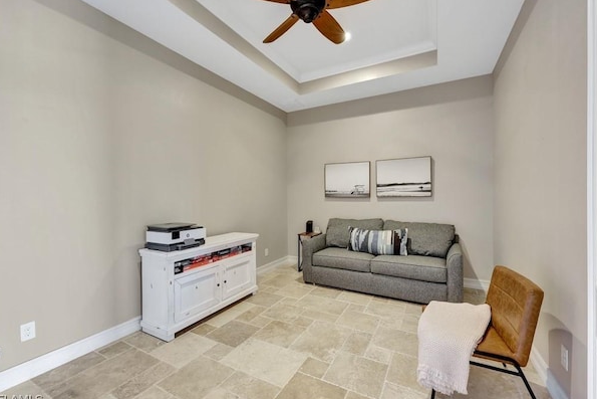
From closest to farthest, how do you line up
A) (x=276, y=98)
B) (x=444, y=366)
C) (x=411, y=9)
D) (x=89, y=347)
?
1. (x=444, y=366)
2. (x=89, y=347)
3. (x=411, y=9)
4. (x=276, y=98)

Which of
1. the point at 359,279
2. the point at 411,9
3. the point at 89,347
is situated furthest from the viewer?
the point at 359,279

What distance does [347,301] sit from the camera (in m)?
3.35

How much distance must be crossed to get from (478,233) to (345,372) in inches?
105

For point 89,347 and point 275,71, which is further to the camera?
point 275,71

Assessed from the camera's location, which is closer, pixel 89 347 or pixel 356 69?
pixel 89 347

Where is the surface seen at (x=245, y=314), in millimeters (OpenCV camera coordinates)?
(-568, 1210, 3000)

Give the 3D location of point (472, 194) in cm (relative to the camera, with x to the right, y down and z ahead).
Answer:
(224, -7, 370)

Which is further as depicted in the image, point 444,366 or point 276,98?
point 276,98

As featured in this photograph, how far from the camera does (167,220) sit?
2952 mm

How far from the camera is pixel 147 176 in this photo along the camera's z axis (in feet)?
9.10

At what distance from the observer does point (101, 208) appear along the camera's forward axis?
7.92 feet

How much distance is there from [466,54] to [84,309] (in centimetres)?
445

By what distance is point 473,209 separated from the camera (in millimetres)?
3697

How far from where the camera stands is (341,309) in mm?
3129

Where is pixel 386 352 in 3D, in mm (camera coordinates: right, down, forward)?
(717, 1243, 2328)

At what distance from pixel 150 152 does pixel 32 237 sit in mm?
1159

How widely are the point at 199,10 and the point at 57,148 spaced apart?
1678 mm

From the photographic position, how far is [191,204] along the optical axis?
10.6 ft

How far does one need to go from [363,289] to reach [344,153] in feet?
6.98

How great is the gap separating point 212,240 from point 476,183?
336 cm

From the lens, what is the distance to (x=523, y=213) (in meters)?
2.39

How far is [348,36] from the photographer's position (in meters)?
3.22
